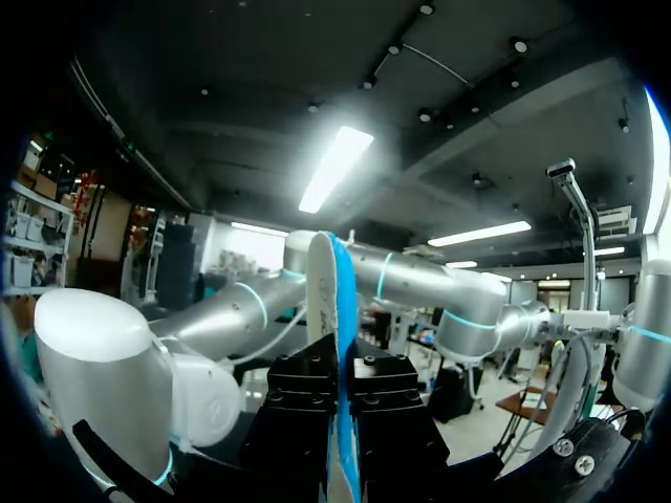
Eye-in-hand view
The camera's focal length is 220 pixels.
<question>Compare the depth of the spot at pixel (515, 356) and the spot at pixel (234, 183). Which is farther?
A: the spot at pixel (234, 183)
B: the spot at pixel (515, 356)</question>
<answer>A</answer>
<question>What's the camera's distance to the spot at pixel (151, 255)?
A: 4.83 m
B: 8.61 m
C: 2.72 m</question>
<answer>C</answer>
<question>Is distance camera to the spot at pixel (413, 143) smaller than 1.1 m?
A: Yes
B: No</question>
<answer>B</answer>
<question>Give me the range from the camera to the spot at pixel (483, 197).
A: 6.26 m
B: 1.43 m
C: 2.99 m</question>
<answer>C</answer>
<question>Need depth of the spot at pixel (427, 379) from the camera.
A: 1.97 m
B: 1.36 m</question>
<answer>A</answer>
